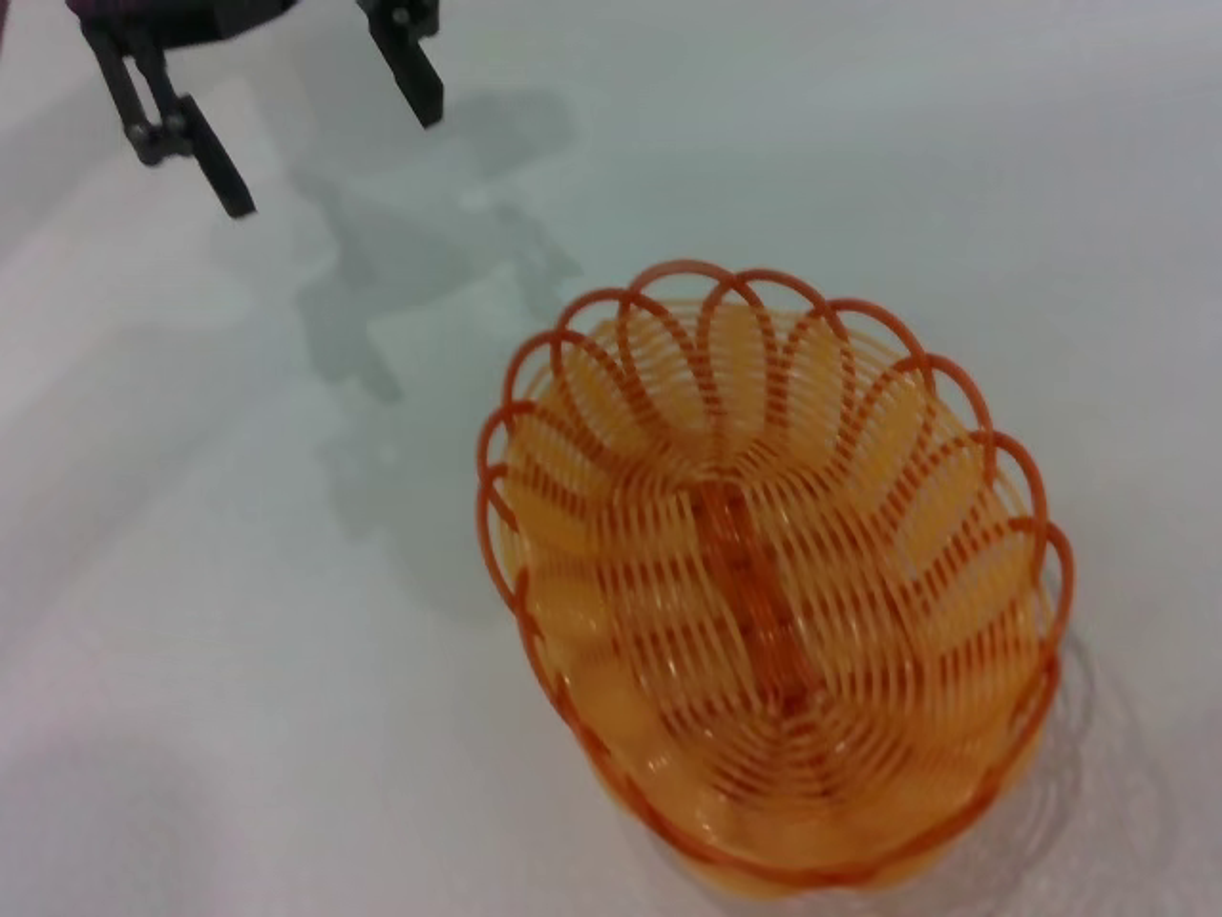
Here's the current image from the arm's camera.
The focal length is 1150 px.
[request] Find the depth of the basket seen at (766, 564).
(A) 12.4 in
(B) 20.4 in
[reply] (A) 12.4 in
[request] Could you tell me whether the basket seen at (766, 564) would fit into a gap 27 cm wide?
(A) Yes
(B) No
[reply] (A) Yes
